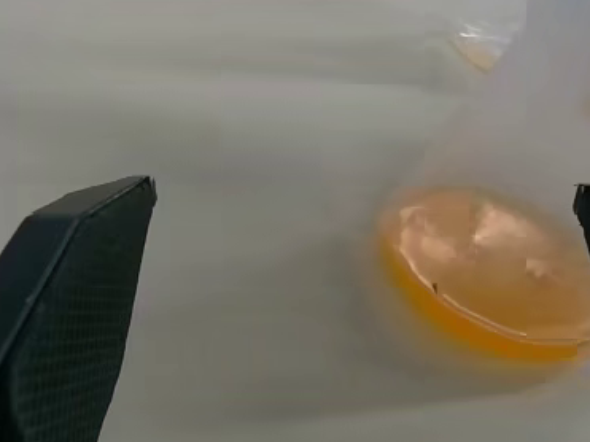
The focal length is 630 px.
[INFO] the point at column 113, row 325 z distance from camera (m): 0.08
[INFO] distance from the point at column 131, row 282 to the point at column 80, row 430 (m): 0.02
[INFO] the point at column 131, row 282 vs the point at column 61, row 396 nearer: point at column 61, row 396
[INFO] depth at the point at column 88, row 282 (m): 0.08
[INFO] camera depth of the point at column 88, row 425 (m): 0.08
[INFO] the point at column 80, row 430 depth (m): 0.07
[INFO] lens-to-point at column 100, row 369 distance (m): 0.08
